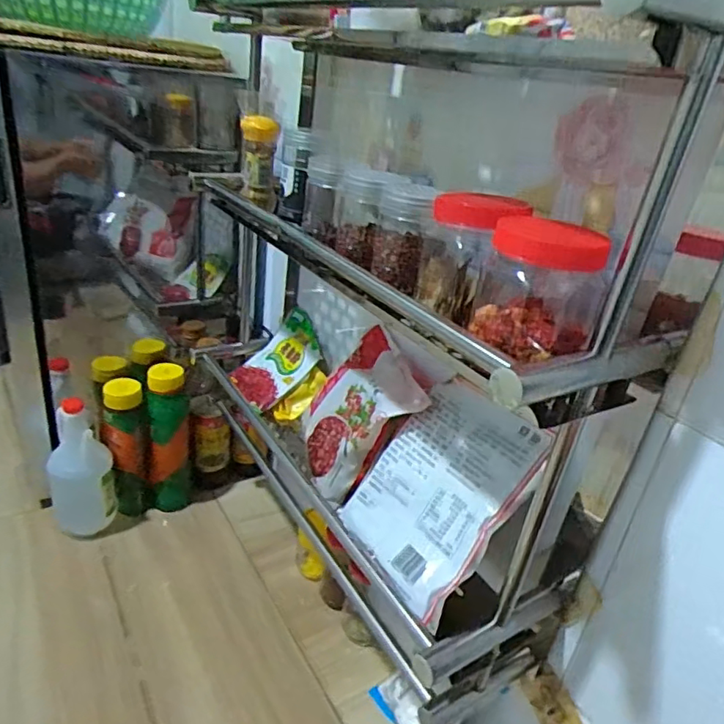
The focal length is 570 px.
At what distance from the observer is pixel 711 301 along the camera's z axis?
0.370 metres

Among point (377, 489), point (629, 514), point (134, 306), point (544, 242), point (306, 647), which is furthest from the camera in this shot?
point (134, 306)

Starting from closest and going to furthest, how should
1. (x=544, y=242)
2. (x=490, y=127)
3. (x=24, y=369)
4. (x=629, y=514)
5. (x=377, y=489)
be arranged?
1. (x=544, y=242)
2. (x=629, y=514)
3. (x=490, y=127)
4. (x=377, y=489)
5. (x=24, y=369)

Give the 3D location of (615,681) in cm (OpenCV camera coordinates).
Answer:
(20.9, 26.4, 47.3)

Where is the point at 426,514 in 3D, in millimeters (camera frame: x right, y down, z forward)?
(60, 141, 530)

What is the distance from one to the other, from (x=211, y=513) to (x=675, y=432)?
0.737 m

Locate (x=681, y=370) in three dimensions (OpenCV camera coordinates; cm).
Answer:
(21.9, 0.6, 39.2)

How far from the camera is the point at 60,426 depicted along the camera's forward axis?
0.787 meters

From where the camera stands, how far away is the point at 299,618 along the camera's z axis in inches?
31.10

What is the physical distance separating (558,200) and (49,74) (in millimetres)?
1255

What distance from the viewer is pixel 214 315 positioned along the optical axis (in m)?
0.970

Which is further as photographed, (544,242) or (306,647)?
(306,647)

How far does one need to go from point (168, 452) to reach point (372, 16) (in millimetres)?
700

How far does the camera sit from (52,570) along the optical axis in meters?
0.837

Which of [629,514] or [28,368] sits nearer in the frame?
[629,514]

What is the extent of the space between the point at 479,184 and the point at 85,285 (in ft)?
2.756

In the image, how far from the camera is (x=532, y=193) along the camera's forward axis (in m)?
0.475

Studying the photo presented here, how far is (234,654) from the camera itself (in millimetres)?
737

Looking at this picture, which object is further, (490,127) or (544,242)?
(490,127)

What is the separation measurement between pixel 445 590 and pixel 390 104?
0.485m

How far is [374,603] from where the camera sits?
539mm

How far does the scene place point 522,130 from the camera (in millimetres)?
471

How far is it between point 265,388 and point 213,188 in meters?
0.266
